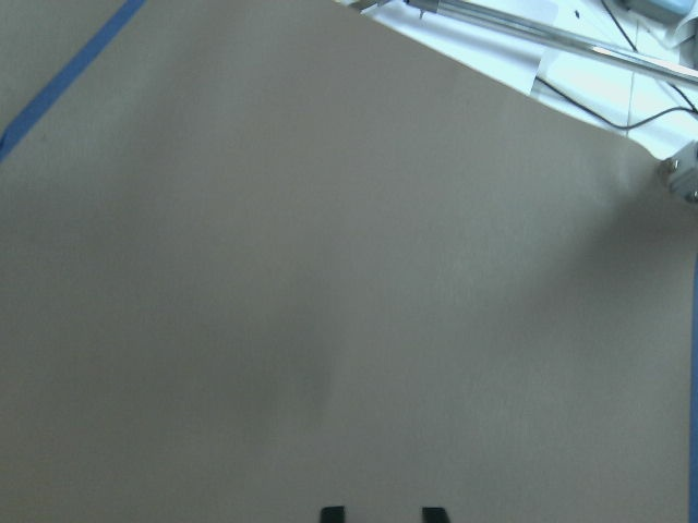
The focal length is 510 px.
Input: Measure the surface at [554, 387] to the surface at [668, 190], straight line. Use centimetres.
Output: roughly 18.5 cm
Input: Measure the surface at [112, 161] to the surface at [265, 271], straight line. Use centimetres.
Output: roughly 9.8 cm
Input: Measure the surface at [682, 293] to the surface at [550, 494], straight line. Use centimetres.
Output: roughly 16.7 cm
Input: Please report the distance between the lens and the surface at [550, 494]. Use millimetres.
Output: roughly 247 mm
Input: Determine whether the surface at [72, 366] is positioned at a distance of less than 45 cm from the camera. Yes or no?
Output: yes
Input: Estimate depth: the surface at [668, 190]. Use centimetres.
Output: roughly 35.6 cm
